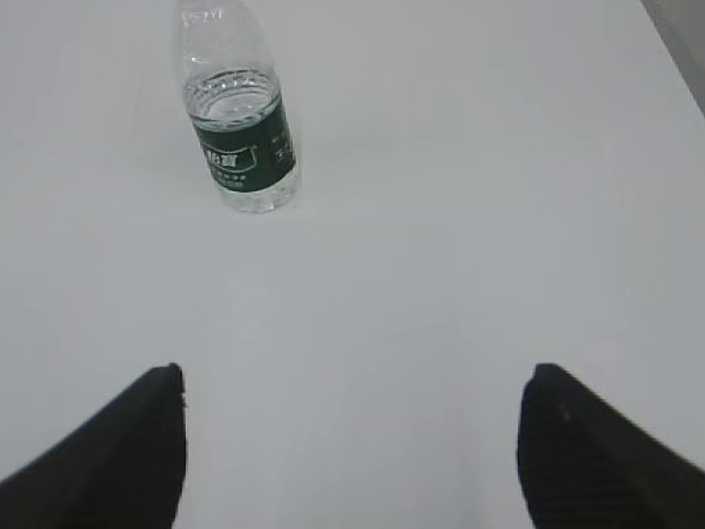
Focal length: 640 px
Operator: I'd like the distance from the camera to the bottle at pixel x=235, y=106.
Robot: It's 35.7 centimetres away.
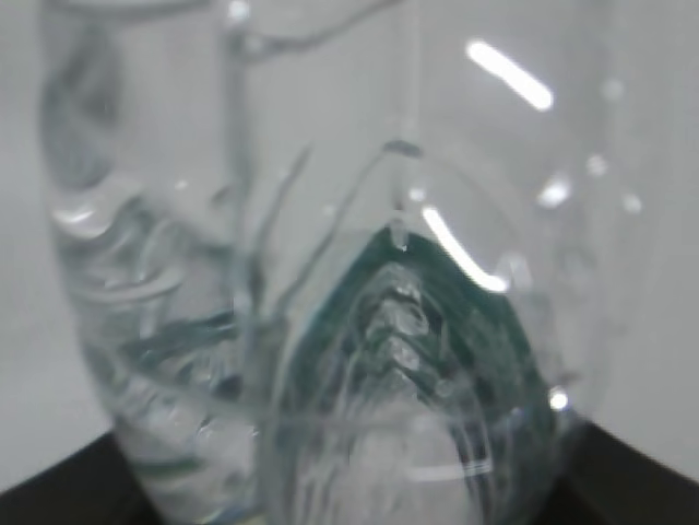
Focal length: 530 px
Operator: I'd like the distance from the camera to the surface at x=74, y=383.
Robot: It's 26.7 centimetres away.
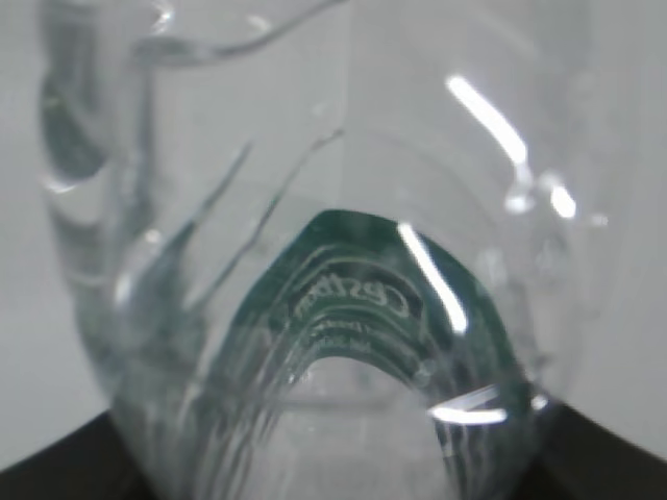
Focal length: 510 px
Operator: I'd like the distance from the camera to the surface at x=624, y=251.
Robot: It's 36.4 centimetres away.
